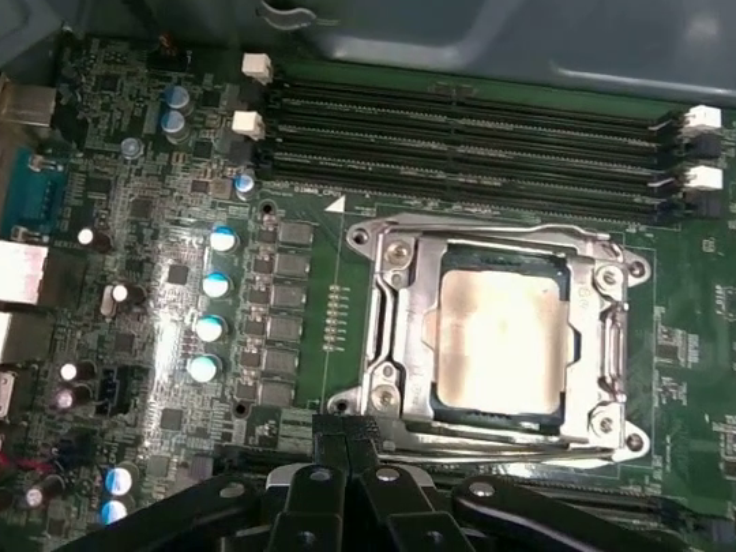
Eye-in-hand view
width (the cpu near <503, 331>) = 4.2 cm.
